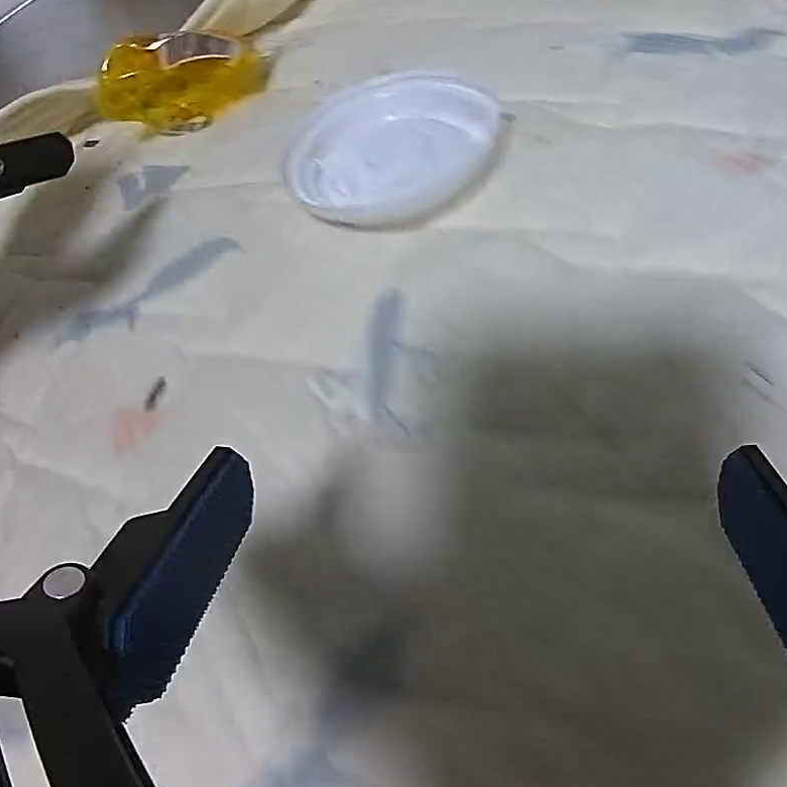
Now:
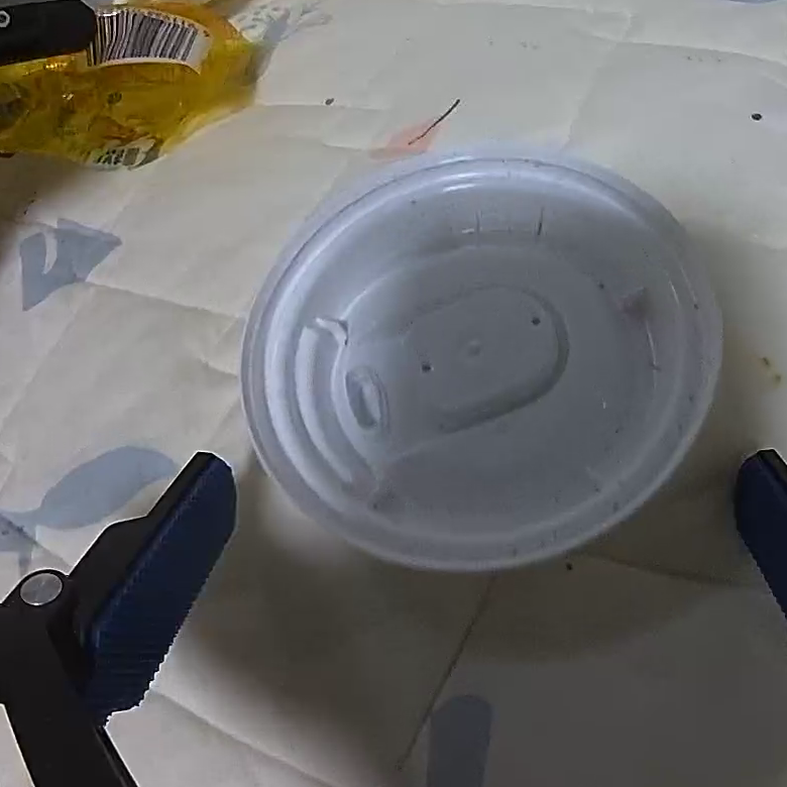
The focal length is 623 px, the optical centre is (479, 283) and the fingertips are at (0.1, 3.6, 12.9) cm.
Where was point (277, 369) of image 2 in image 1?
[296, 176]
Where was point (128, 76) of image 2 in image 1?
[191, 73]
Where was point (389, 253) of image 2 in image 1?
[350, 130]
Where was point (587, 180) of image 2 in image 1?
[452, 80]
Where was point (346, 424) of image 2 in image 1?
[331, 195]
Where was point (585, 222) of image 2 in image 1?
[449, 100]
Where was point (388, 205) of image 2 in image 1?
[347, 108]
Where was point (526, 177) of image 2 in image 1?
[419, 85]
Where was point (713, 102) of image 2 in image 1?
[534, 46]
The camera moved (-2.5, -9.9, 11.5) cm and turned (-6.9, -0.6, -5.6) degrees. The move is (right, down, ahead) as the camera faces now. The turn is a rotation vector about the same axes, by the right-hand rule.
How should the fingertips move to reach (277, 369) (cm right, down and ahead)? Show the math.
Match in image 1: (296, 176)
Lens distortion: small
Corrected for the turn = (296, 176) rotated by (6.9, 0.6, 5.6) degrees = (313, 80)
Parallax in y = 80 - 369 = -289 px
Pixels from centre = 80 - 283 = -203 px
Depth = (focal length * move down - pixels from centre * move ahead) / parallax = (623 * (-9.9) - (-203) * 11.5) / (-289) = (-6167.7 - (-2334.5)) / (-289) = -3833.2 / (-289) = 13.3 cm
Right of the camera: about -4.5 cm
Down from the camera: about 1.9 cm
Offset = (right, down, depth) - fingertips = (-4.5, 1.9, 13.3) - (0.1, 3.6, 12.9) = (-4.6, -1.7, 0.4) cm
Would closing now pinch that exact spot? maybe
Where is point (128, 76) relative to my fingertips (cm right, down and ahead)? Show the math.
Match in image 1: (191, 73)
Lens distortion: too large to triangulate
Depth by eye: about 17.5 cm
Right of the camera: about -11.7 cm
Down from the camera: about -6.9 cm
Offset = (right, down, depth) - fingertips = (-11.7, -6.9, 17.5) - (0.1, 3.6, 12.9) = (-11.8, -10.5, 4.6) cm
Would closing now pinch that exact spot? no
